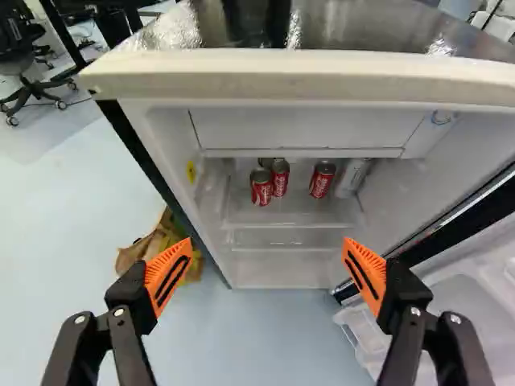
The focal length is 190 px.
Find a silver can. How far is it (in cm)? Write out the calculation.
Location: (352, 177)
Opposite edges: (343, 173), (361, 182)
Size in the image = √((361 - 343)² + (182 - 173)²) = 20 px
Physical size ≈ 5.5 cm
Distance from the camera = focal length × physical size / size in the image = 190 × 5.5 / 20 = 52.2 cm
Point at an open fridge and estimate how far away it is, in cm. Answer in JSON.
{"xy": [298, 76], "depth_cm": 14.1}
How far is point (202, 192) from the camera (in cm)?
34.5
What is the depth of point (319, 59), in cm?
15.5
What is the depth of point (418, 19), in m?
0.253
